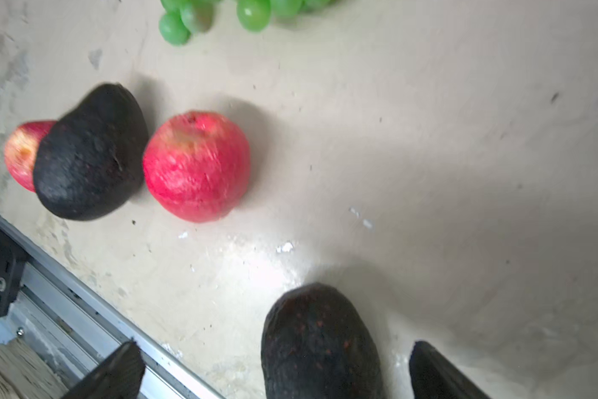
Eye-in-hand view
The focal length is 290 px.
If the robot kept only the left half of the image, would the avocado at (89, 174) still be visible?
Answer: yes
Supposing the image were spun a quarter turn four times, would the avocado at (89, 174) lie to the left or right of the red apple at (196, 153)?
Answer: left
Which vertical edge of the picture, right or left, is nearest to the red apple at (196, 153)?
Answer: left
